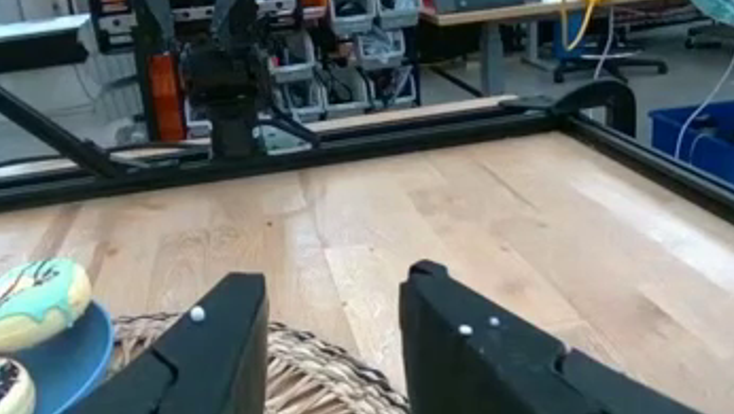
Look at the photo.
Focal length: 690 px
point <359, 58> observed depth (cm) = 237.2
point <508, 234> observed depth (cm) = 56.9
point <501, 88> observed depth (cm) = 279.4
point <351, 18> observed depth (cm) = 228.7
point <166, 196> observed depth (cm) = 70.7
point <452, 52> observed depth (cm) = 287.0
